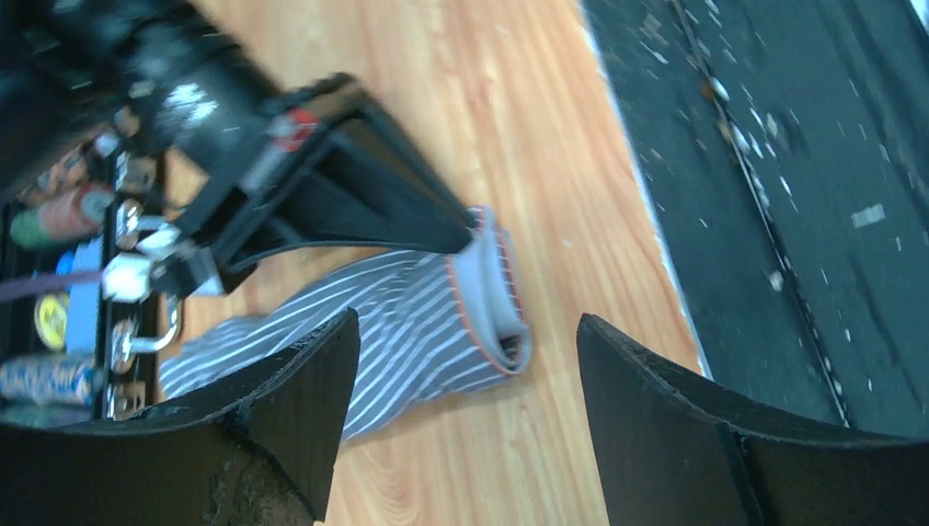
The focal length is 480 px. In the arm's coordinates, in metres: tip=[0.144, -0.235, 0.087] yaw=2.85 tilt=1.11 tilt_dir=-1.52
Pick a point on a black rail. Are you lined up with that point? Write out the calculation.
Black rail: at (767, 197)
Going straight down, the gripper lands at: (562, 323)
Offset right in the image ≈ 0.081 m
Offset up in the image ≈ 0.048 m
Image right, in the arm's axes = (cos(yaw), sin(yaw)) = (cos(2.85), sin(2.85)) = (-0.958, 0.287)
Image up, in the arm's axes = (-sin(yaw), cos(yaw)) = (-0.287, -0.958)
Move = offset right × image right + offset up × image up = 0.081 × (-0.958, 0.287) + 0.048 × (-0.287, -0.958) = (-0.091, -0.023) m
New position = tip + move = (0.144, -0.235) + (-0.091, -0.023) = (0.053, -0.258) m
Length of the move = √((-0.091)² + (-0.023)²) = 0.094 m
Lined up (within 0.02 m)? 0.094 ≥ 0.02, so no
